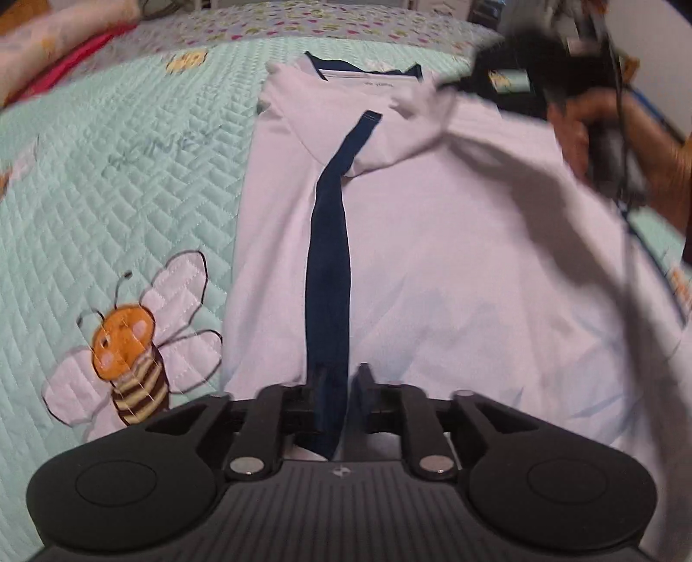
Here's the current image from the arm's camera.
Query: Camera distance of the spot at (220, 209)?
Result: 203 mm
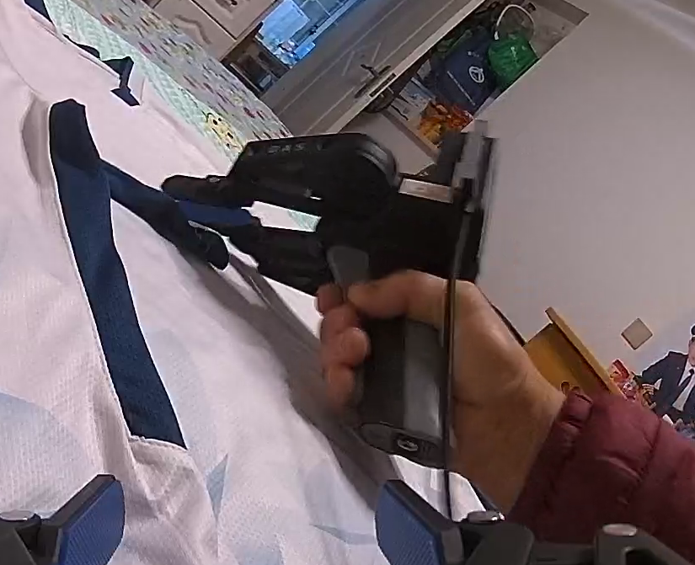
Query: Camera distance of the spot at (441, 76)?
Result: 3002 mm
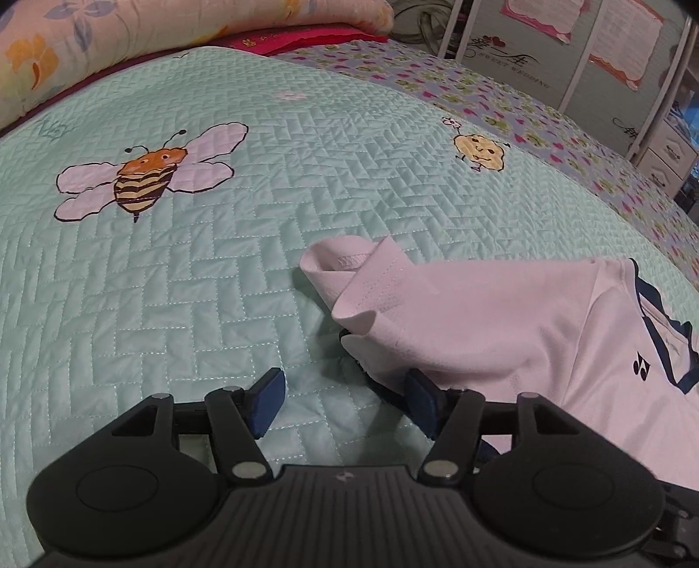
Query: Camera distance of the spot at (84, 365)?
Result: 133 mm
